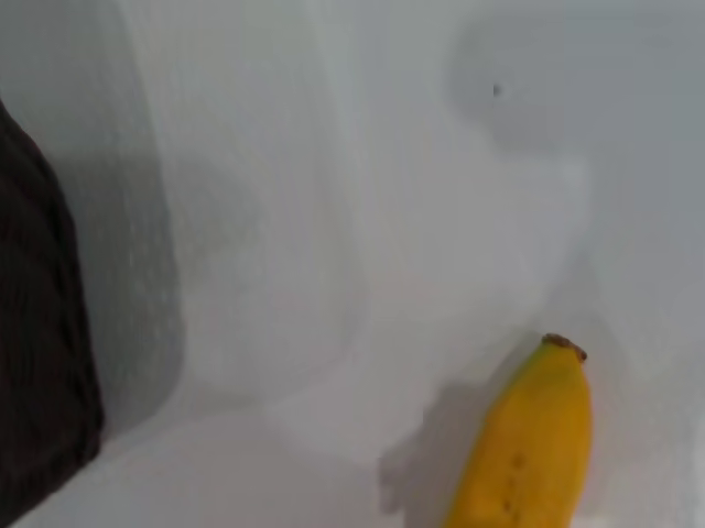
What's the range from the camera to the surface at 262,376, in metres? I'd estimate 0.271 metres.
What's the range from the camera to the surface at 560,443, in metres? I'd estimate 0.230 metres.
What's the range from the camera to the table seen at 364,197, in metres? I'd estimate 0.274 metres.
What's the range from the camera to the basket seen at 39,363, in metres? I'd estimate 0.220 metres.
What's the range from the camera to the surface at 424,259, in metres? I'd estimate 0.268 metres.
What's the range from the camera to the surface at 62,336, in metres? I'd estimate 0.244 metres.
